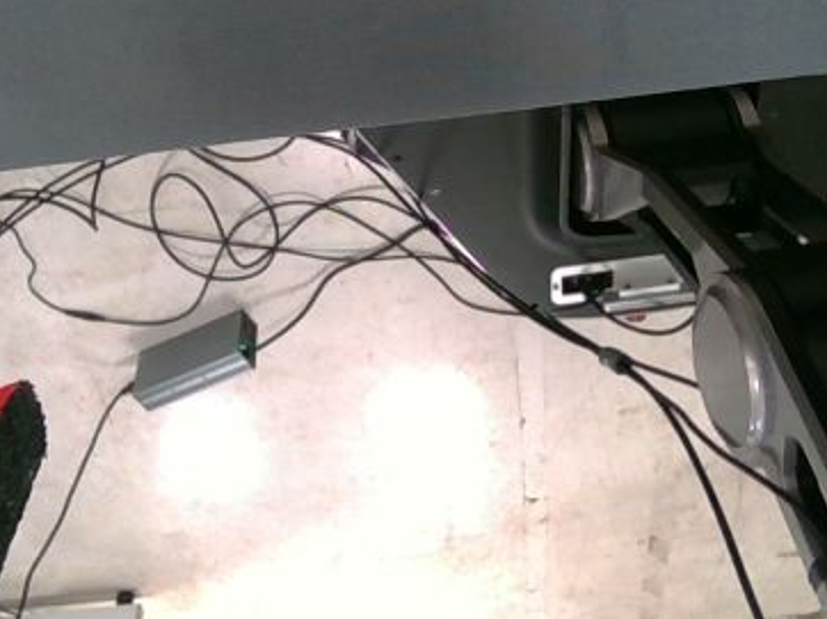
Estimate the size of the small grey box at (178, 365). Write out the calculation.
Physical size ≈ 21.3 cm
Endpoints: (136, 383), (255, 335)
Apparent size = √((255 − 136)² + (383 − 335)²) = 128 px
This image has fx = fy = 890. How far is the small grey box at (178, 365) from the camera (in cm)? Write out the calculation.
Distance = focal length × physical size / apparent size = 890 × 21.3 / 128 = 148.1 cm
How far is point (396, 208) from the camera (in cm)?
133.1
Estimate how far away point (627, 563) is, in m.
1.960
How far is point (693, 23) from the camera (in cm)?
22.0
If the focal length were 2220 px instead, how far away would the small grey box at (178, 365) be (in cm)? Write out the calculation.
Distance = focal length × physical size / apparent size = 2220 × 21.3 / 128 = 369.4 cm
